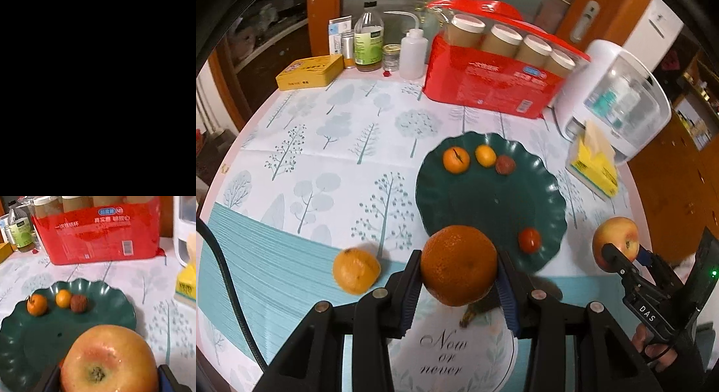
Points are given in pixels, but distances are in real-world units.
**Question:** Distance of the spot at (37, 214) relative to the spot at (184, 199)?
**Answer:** approx. 310 millimeters

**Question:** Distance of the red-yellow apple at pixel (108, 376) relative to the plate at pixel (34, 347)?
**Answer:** approx. 223 millimeters

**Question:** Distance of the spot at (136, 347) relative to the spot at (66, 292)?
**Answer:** approx. 250 millimeters

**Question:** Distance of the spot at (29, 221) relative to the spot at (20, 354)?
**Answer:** approx. 493 millimeters

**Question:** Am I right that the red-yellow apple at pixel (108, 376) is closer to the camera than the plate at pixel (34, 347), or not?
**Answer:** yes

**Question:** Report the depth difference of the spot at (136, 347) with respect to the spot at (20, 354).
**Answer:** approx. -177 millimeters

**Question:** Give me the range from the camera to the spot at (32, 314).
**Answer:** approx. 323 millimeters

